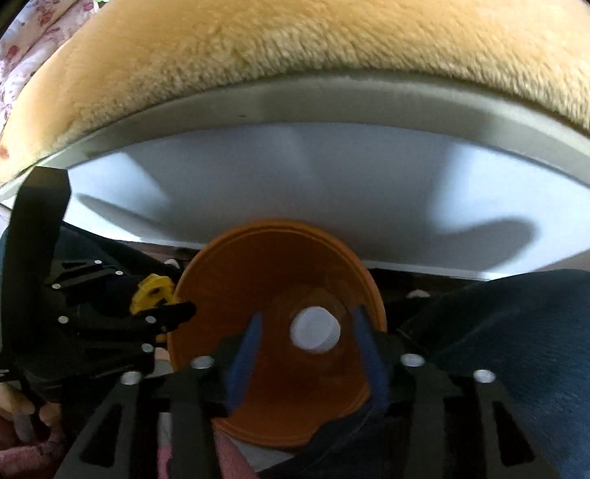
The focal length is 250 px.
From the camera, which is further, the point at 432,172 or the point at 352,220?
the point at 352,220

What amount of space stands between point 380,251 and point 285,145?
23.9 cm

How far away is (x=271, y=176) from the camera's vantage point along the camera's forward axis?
0.19 meters

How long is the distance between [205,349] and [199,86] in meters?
0.30

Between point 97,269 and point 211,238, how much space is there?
0.832 ft

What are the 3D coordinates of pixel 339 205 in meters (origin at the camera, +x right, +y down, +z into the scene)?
(0.039, -0.030, 0.217)

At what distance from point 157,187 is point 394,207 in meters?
0.23

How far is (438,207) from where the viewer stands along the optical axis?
178mm

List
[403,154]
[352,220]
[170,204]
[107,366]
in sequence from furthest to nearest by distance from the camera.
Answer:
[170,204], [352,220], [403,154], [107,366]

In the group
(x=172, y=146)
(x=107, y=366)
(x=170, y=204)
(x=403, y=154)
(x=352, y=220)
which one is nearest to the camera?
(x=107, y=366)

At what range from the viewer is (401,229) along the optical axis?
0.801ft

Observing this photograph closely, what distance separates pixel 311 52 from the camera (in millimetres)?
54

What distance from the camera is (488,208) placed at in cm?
15.5

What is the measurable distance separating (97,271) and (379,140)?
22.5cm

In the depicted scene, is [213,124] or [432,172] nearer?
[213,124]

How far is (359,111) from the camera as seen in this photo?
0.278 feet

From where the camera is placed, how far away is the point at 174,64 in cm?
6.0

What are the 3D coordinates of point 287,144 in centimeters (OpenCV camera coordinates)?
(-0.5, -5.5, 13.8)

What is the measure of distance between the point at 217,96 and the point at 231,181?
0.12 m

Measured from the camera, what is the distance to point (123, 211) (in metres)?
0.33

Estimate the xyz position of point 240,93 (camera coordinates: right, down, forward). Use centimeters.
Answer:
(-2.1, -5.5, 8.0)

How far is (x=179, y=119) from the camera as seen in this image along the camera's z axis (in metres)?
0.10
